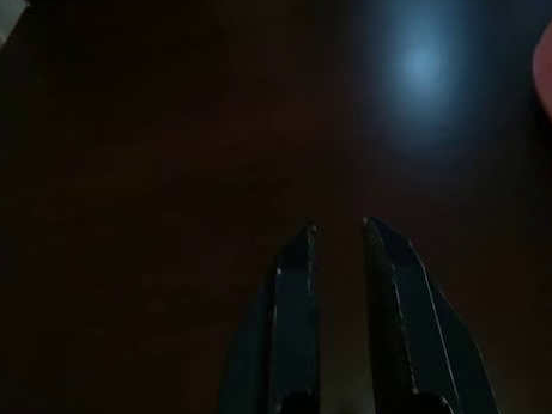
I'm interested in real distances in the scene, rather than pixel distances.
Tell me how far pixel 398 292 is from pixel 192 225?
0.557 ft

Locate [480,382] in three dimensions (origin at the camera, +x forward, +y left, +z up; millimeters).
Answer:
(68, -28, -24)

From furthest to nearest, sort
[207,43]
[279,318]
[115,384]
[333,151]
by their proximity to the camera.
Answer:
1. [207,43]
2. [333,151]
3. [115,384]
4. [279,318]

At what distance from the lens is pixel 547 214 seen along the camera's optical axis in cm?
19.4

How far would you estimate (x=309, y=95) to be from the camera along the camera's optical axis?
0.933ft

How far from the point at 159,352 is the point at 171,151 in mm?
120

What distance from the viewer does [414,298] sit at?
0.08 meters

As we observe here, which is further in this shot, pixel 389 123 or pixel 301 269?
pixel 389 123

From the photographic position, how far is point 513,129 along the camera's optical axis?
22.9 centimetres

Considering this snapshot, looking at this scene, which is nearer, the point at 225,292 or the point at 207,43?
the point at 225,292

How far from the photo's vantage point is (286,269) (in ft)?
0.29

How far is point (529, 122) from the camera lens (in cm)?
22.9

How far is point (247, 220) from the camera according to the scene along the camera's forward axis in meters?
0.23

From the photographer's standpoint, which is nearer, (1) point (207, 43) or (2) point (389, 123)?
(2) point (389, 123)

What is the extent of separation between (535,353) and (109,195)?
211mm

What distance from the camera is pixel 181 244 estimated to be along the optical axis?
0.764 feet

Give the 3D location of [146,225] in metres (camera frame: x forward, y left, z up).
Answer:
(0.247, 0.063, -0.009)

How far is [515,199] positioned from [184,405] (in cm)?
15.3

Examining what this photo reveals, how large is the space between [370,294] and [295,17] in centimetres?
29.8

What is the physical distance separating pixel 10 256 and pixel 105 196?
0.05 meters

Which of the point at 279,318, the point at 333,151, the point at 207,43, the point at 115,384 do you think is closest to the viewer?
the point at 279,318

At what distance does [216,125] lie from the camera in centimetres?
28.7

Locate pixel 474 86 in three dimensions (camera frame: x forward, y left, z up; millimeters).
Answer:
(254, -105, 63)
